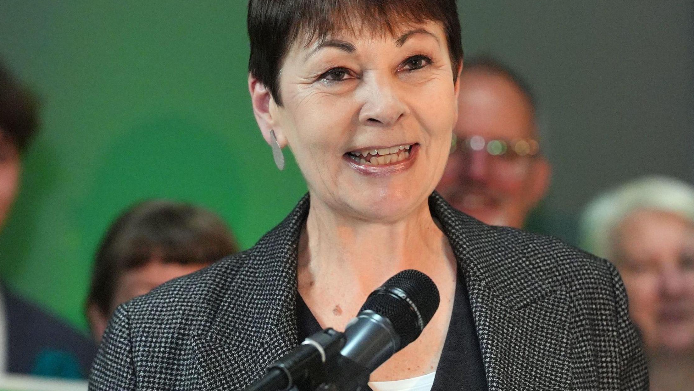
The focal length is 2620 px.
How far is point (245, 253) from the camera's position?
4.02 meters

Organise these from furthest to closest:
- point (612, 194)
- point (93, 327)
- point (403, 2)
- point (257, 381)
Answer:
point (612, 194) > point (93, 327) > point (403, 2) > point (257, 381)

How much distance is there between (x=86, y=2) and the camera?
26.8ft

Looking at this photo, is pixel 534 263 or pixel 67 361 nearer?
pixel 534 263

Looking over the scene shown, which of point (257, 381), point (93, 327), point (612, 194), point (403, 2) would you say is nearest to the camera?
point (257, 381)

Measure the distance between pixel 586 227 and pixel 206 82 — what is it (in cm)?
166

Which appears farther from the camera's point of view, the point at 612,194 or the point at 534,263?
the point at 612,194

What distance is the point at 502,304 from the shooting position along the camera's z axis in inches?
146

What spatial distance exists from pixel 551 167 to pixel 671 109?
2.08ft

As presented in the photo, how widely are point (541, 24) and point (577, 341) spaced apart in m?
5.68

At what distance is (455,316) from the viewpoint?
3775 mm

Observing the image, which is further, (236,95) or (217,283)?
(236,95)

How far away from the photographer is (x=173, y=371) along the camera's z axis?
365 centimetres

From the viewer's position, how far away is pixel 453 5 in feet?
12.1

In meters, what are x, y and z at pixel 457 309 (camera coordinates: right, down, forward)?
(0.16, 0.17, 3.78)

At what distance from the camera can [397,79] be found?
3.56 meters

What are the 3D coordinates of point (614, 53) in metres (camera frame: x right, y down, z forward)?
(0.97, -0.51, 9.47)

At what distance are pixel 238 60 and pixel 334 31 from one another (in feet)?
15.1

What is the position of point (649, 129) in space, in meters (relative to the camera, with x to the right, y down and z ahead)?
(1.10, -0.24, 9.52)

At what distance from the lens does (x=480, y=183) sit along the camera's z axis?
8421 millimetres

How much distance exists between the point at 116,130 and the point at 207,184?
0.33 m

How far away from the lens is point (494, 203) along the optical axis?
8443 millimetres

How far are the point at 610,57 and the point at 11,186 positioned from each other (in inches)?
99.1
